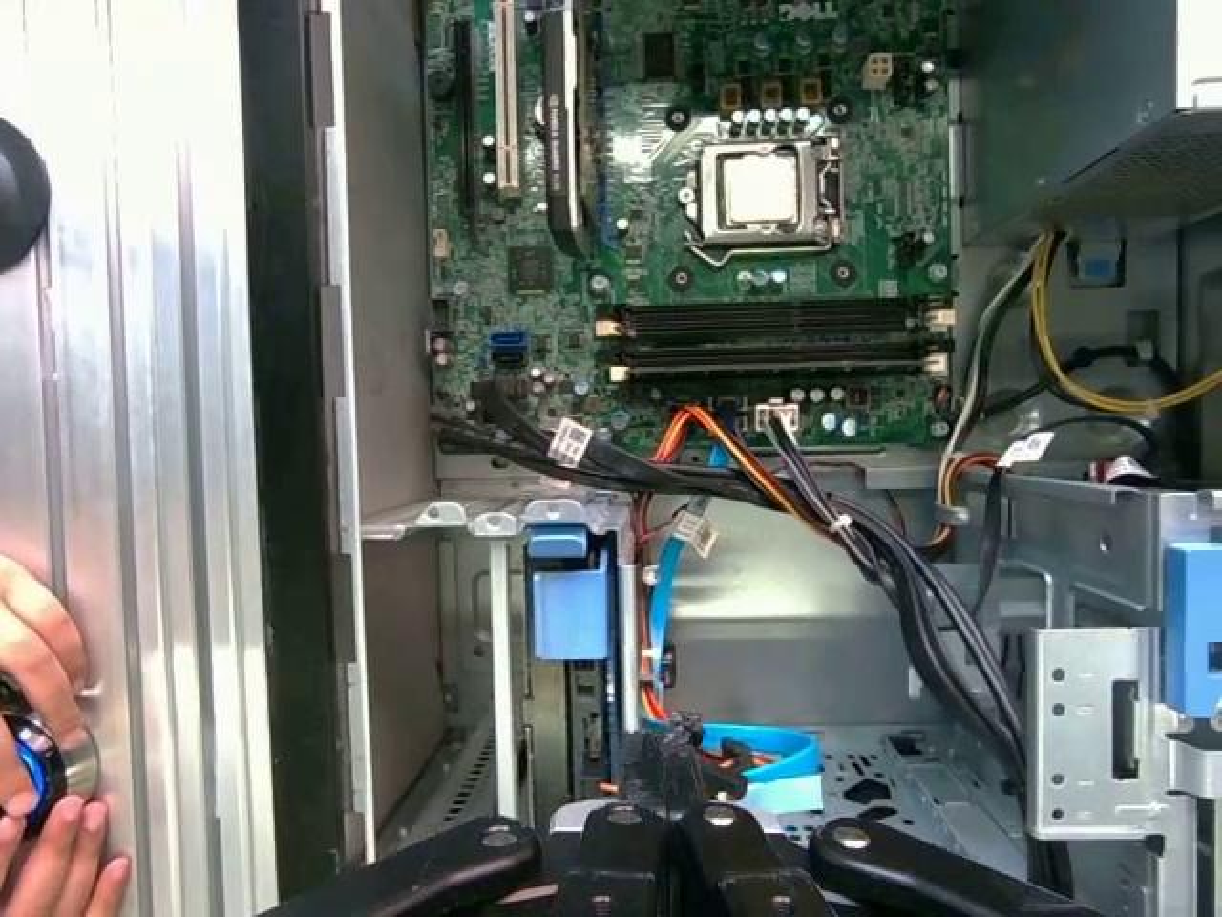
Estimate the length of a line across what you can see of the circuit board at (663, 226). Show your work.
Actual size ≈ 24.3 cm
Opposite edges: (432, 226), (949, 226)
Size in the image = 949 - 432 = 517 px
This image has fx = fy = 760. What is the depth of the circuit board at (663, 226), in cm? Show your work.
Depth = focal length · actual size / size in the image = 760 · 24.3 / 517 = 35.7 cm
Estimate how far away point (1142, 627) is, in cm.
20.9
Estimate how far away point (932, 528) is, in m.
0.362
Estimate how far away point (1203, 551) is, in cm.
19.8
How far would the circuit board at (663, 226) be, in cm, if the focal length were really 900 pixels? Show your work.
Depth = focal length · actual size / size in the image = 900 · 24.3 / 517 = 42.3 cm
